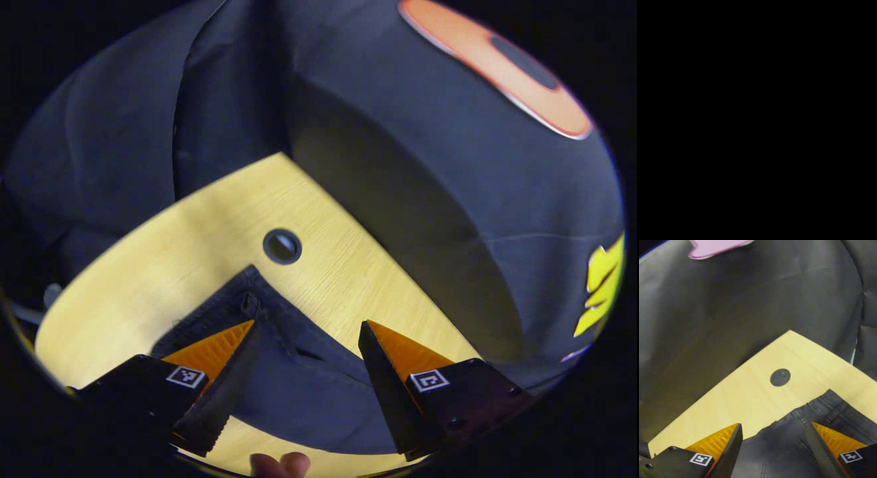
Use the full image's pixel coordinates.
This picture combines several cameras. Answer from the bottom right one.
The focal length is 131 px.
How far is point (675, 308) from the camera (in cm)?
23.1
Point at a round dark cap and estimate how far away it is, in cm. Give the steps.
Position in the image: (780, 377)
Opposite edges: (770, 377), (790, 377)
Span in pixels = 790 − 770 = 20 px
Real span ≈ 5.4 cm
Depth = focal length × real span / span in pixels = 131 × 5.4 / 20 = 35.4 cm
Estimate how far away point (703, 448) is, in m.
0.08
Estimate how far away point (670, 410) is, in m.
0.39
